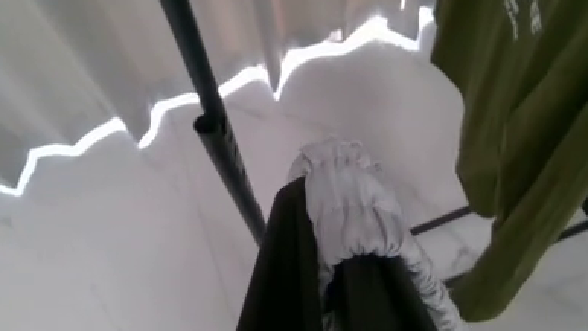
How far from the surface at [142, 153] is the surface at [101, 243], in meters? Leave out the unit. 0.283
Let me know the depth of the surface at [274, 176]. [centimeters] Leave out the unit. 131.4
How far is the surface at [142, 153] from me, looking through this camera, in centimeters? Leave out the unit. 140.5
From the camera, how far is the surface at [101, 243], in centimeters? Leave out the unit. 127.1
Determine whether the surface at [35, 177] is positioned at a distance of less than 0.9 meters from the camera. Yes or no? no
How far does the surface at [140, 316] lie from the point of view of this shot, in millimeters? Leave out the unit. 1156
